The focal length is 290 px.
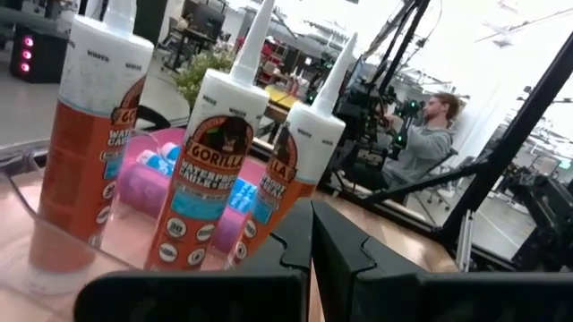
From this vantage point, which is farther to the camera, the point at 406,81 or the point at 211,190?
the point at 406,81

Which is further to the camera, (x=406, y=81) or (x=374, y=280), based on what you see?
(x=406, y=81)

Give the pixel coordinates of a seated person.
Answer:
(422,134)

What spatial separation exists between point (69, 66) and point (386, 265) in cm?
22.1

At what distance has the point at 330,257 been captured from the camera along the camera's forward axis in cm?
7.4

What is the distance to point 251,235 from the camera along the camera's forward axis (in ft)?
0.864

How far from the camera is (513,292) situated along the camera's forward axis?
3.5 cm

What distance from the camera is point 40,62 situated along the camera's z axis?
2.646 m

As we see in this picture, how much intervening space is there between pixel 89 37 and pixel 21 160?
10.45 inches

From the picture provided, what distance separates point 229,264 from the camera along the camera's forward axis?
0.292 m

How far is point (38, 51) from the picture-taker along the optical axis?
259.8 cm

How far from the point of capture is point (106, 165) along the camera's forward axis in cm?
22.1

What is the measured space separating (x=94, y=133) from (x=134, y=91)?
1.62 inches

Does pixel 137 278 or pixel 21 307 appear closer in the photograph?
pixel 137 278

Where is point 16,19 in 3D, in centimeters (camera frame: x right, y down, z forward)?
(-235.0, -124.8, 249.1)

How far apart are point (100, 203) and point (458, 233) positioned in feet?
2.521

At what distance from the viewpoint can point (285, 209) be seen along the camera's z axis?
0.817 feet

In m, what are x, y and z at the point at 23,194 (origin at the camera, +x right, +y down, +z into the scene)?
(-0.284, 0.033, 0.308)
